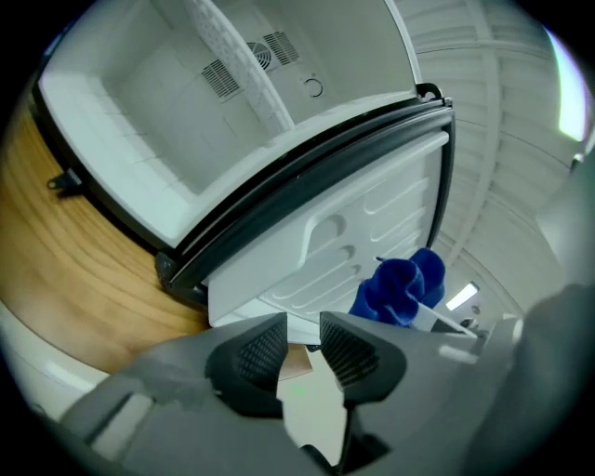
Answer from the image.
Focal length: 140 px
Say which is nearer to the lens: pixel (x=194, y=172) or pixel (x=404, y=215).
Pixel (x=404, y=215) is nearer.
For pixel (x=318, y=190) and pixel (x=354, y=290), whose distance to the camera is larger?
Pixel (x=354, y=290) is the more distant one.
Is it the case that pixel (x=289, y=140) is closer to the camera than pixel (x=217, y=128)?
yes
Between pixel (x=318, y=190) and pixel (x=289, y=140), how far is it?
2.7 inches
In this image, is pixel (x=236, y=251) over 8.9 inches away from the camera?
no
